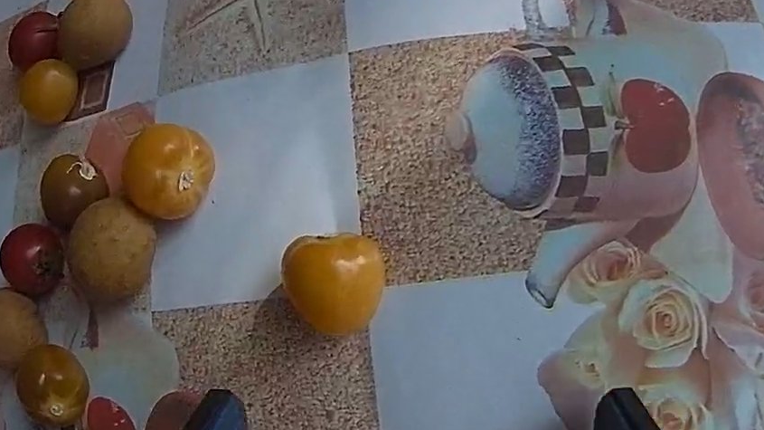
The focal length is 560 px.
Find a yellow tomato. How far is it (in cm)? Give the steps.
Pixel: (334, 278)
Endpoints: (330, 235), (338, 334)
Span in the image = √((338 − 330)² + (334 − 235)²) = 99 px
True span ≈ 2.2 cm
Depth = focal length × true span / span in the image = 560 × 2.2 / 99 = 12.4 cm
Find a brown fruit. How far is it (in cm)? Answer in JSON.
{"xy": [113, 242], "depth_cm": 12.5}
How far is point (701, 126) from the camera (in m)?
0.133
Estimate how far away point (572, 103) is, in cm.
13.8
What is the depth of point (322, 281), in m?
0.118
